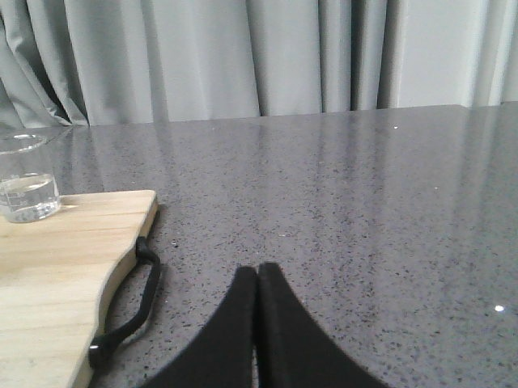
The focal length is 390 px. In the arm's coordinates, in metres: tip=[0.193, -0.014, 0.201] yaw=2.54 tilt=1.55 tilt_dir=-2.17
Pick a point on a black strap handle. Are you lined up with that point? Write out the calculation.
Black strap handle: at (103, 345)
Going straight down, the gripper lands: below the picture
Gap right in the picture ~ -0.087 m
Gap up in the picture ~ 0.059 m
Picture right, in the arm's axes = (cos(yaw), sin(yaw)) = (cos(2.54), sin(2.54)) = (-0.824, 0.566)
Picture up, in the arm's axes = (-sin(yaw), cos(yaw)) = (-0.566, -0.824)
Move = gap right * picture right + gap up * picture up = -0.087 * (-0.824, 0.566) + 0.059 * (-0.566, -0.824) = (0.038, -0.098) m
New position = tip + move = (0.193, -0.014) + (0.038, -0.098) = (0.231, -0.112) m
Distance to move = sqrt(0.038**2 + (-0.098)**2) = 0.105 m
Lined up (within 0.02 m)? 0.105 >= 0.02, so no
